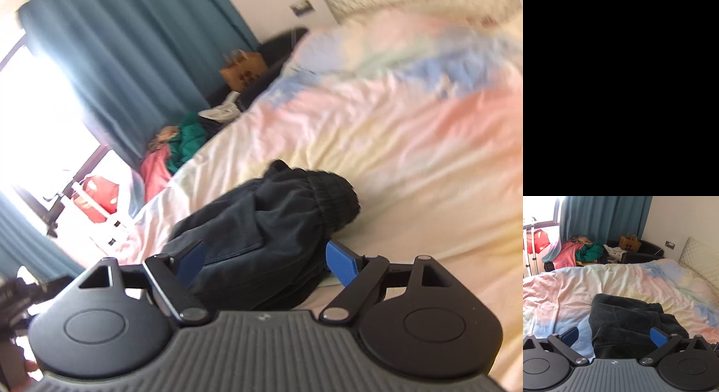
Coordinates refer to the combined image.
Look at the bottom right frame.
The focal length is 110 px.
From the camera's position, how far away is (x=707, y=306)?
26.03 inches

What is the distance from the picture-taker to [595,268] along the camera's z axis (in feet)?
2.317

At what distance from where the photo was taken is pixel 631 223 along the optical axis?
166.0cm

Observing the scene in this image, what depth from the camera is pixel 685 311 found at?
597 millimetres

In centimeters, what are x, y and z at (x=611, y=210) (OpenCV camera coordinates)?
(-12.3, -124.8, 132.0)

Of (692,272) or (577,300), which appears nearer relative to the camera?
(577,300)

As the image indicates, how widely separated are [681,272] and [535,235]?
1.548 m

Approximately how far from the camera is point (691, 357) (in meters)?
0.054

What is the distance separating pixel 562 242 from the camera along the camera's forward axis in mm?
1130

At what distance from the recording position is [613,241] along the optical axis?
5.539 feet

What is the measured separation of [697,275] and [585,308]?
1195 millimetres

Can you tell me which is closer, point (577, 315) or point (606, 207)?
point (577, 315)

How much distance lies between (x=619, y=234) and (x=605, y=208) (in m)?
0.533

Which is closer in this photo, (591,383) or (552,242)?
(591,383)

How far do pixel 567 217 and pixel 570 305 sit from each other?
49.59 inches

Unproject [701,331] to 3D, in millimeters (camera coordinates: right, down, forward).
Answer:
(444, 198, 475)

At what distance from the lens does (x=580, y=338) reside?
0.345 m

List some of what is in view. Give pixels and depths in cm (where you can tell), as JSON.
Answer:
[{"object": "brown paper bag", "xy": [629, 243], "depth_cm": 160.1}, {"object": "pastel duvet", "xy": [553, 292], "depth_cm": 48.0}, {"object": "black pants", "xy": [629, 321]}]
